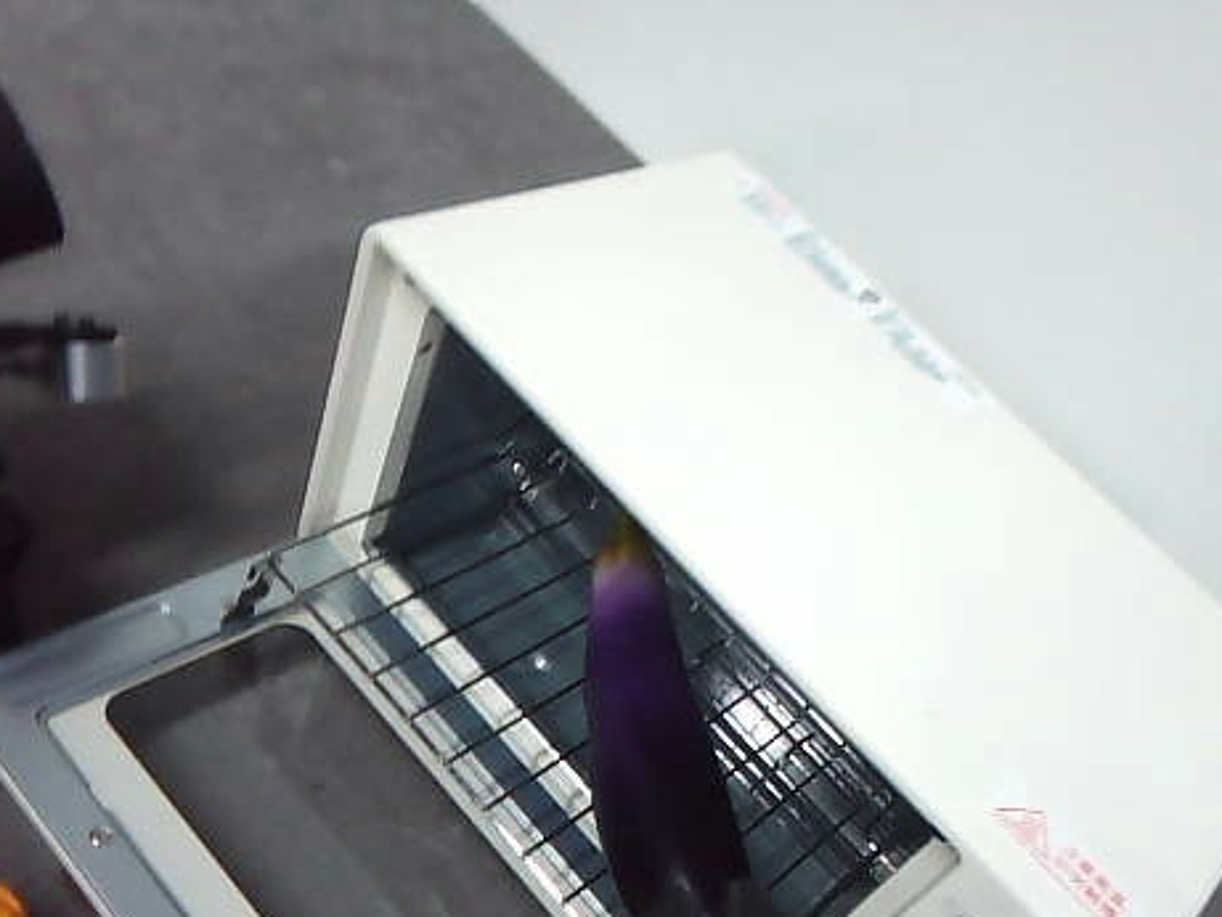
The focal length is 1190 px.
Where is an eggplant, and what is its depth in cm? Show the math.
Position in the image: (661, 788)
Opposite edges: (592, 760), (707, 728)
Apparent span = √((707 - 592)² + (760 - 728)²) = 119 px
Actual span ≈ 1.8 cm
Distance = focal length · actual span / apparent span = 1190 · 1.8 / 119 = 18.0 cm
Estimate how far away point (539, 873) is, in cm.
51.0
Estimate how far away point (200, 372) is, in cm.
62.1
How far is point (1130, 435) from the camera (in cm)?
75.9
